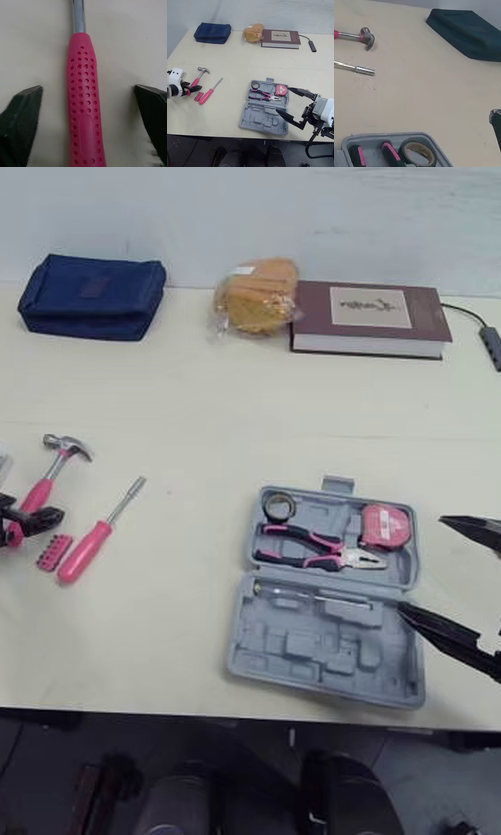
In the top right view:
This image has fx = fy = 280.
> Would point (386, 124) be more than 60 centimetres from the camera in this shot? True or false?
false
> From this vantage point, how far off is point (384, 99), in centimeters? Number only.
41.7
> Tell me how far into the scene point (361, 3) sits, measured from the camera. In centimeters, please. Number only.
78.1
